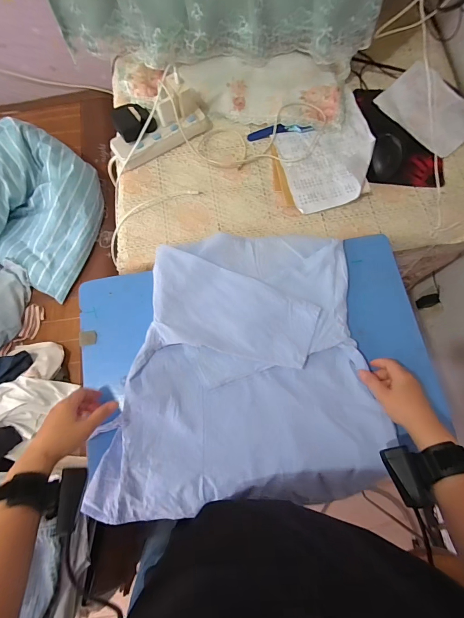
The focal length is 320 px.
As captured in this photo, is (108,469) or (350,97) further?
(350,97)

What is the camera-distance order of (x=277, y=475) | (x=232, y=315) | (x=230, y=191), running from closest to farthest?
1. (x=277, y=475)
2. (x=232, y=315)
3. (x=230, y=191)

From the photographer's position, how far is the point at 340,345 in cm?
54.6

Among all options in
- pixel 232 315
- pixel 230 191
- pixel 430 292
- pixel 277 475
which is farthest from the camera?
pixel 430 292

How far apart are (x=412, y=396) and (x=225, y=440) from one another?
0.938ft

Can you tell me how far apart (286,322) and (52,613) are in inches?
26.04

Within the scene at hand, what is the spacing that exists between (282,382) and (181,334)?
0.191 meters

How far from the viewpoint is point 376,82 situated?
75.4cm

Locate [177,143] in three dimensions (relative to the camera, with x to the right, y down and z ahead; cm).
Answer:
(-11.8, -35.6, 68.0)

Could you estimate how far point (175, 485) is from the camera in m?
0.487

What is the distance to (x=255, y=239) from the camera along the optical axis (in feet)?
2.023

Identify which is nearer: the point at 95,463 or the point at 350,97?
the point at 95,463

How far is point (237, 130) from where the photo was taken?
2.333 ft

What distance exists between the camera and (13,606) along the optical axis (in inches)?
12.03

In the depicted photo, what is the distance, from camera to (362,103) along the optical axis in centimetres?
71.3

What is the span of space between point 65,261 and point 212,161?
1.782 ft

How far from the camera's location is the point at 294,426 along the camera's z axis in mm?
518

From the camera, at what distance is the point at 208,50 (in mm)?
693

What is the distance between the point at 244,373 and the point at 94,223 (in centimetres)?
72.6

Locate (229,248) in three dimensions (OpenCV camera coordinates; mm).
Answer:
(-4, -115, 600)

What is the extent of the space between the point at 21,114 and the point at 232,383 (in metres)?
1.254

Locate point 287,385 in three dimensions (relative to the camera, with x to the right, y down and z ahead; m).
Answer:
(0.094, 0.130, 0.534)

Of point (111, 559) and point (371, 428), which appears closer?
point (371, 428)
